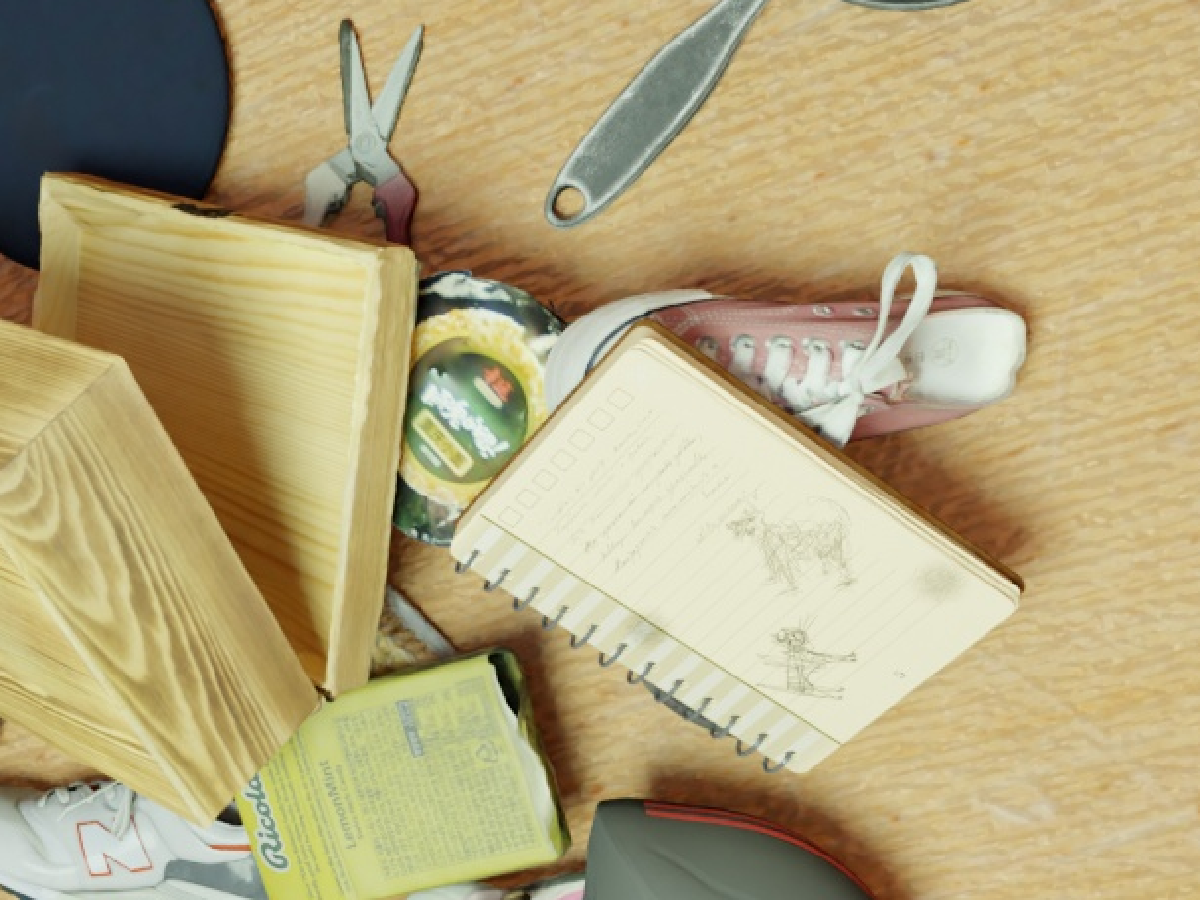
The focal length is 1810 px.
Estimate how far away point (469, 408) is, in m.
0.891
